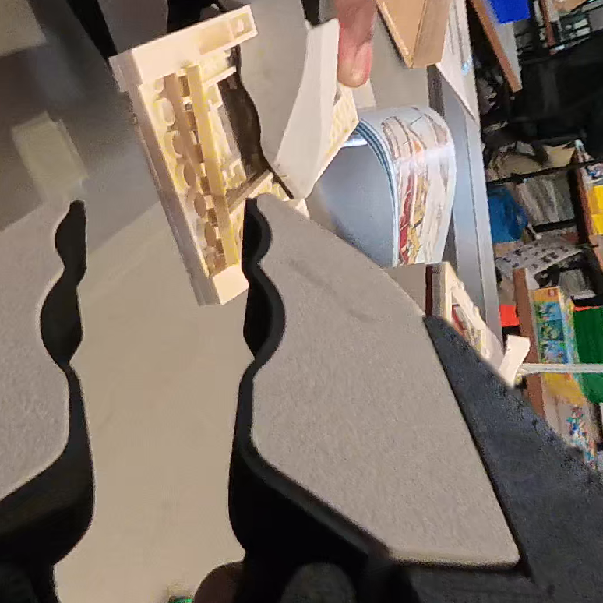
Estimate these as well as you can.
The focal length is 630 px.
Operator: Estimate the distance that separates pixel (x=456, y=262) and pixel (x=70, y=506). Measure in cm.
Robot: 57.7 cm
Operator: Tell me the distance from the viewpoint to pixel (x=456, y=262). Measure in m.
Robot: 0.621 m
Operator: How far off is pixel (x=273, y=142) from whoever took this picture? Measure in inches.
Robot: 7.1 in
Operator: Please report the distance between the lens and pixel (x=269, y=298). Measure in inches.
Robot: 3.9 in
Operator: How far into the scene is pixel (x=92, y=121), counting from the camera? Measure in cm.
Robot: 21.0 cm
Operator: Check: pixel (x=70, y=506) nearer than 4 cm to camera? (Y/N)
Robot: N
